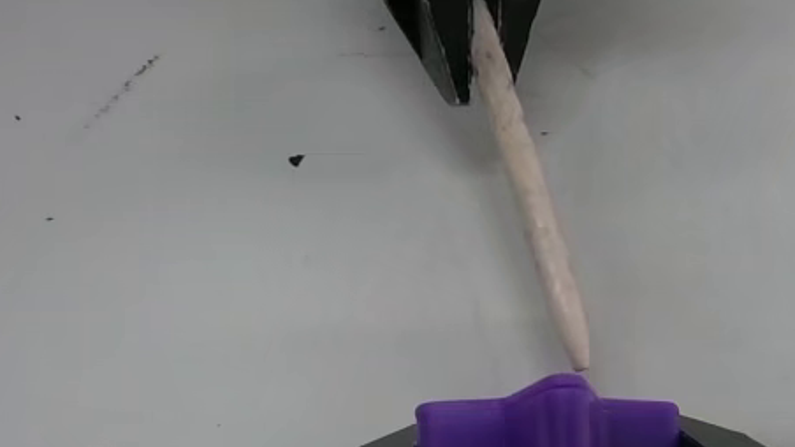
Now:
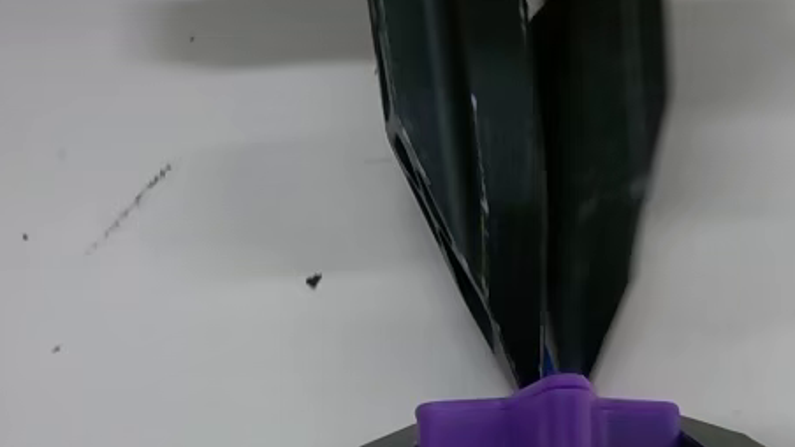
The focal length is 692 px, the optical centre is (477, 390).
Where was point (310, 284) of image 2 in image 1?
[291, 163]
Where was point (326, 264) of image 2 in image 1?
[307, 146]
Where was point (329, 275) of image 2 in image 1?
[311, 156]
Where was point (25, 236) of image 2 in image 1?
[18, 118]
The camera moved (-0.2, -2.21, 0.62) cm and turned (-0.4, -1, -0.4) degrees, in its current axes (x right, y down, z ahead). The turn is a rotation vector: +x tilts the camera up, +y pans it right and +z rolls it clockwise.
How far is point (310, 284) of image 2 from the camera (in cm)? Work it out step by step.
In image 1: (291, 163)
Lens distortion: small
Without the rotation = (291, 163) rotated by (0.4, 1, 0.4) degrees = (305, 157)
Disparity in y = 157 - 284 = -127 px
Pixels from centre = 157 - 390 = -233 px
Depth = (focal length * move down - pixels from centre * move ahead) / disparity = (692 * (-2.21) - (-233) * 0.62) / (-127) = (-1529.32 - (-144.46)) / (-127) = -1384.86 / (-127) = 10.9 cm
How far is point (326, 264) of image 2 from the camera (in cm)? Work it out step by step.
In image 1: (307, 146)
Lens distortion: small
Without the rotation = (307, 146) rotated by (0.4, 1, 0.4) degrees = (321, 140)
Disparity in y = 140 - 264 = -124 px
Pixels from centre = 140 - 390 = -250 px
Depth = (focal length * move down - pixels from centre * move ahead) / disparity = (692 * (-2.21) - (-250) * 0.62) / (-124) = (-1529.32 - (-155)) / (-124) = -1374.32 / (-124) = 11.1 cm
